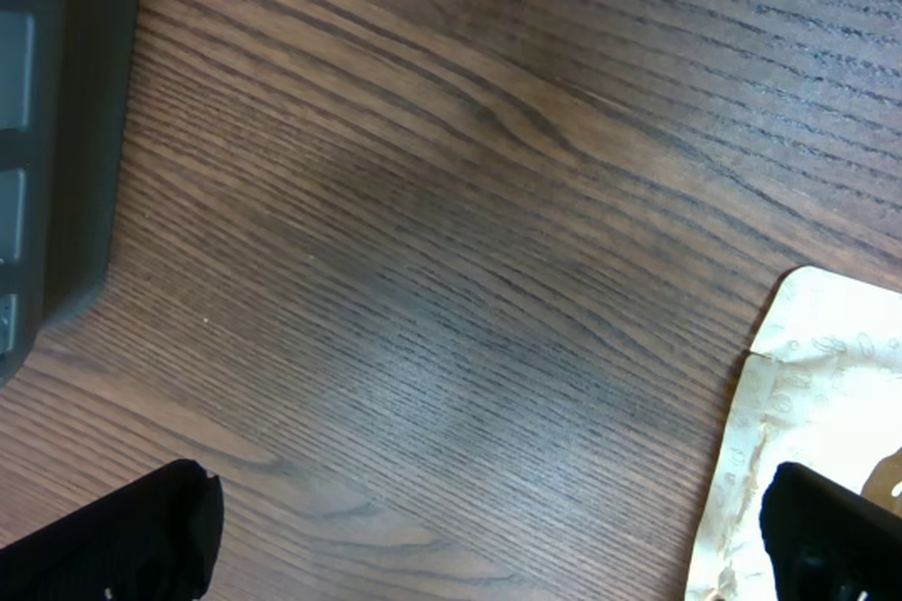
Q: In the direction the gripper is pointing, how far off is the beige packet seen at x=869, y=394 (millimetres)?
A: Looks like 50 mm.
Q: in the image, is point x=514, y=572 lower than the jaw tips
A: Yes.
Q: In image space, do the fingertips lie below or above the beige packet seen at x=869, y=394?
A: The fingertips appear below the beige packet seen at x=869, y=394 in the picture.
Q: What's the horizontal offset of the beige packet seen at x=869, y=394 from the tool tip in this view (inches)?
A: It's 4.3 in to the right.
